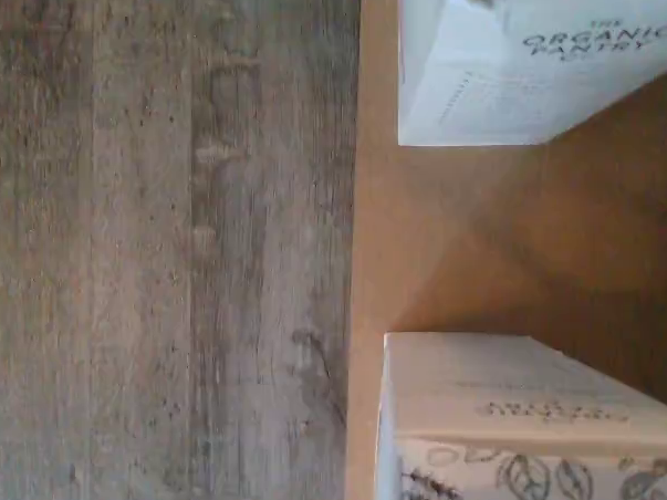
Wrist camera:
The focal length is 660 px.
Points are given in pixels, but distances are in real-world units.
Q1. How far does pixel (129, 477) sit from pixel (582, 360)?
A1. 25.4 cm

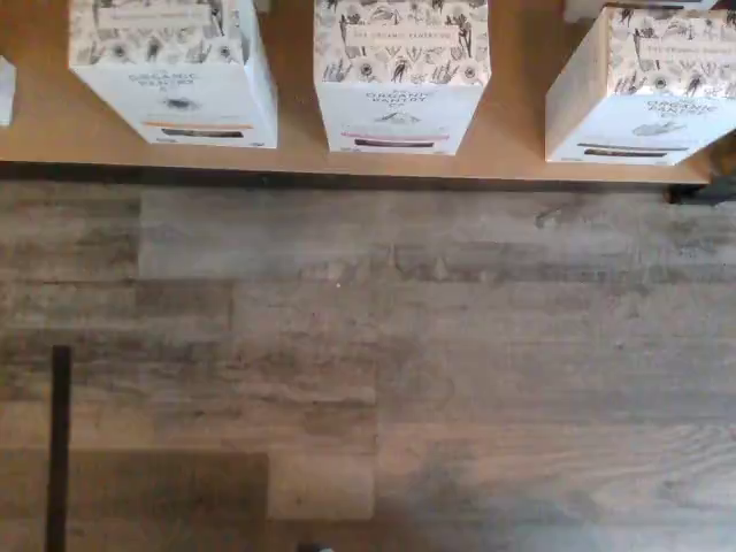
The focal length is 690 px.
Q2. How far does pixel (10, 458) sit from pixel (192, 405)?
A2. 18.6 cm

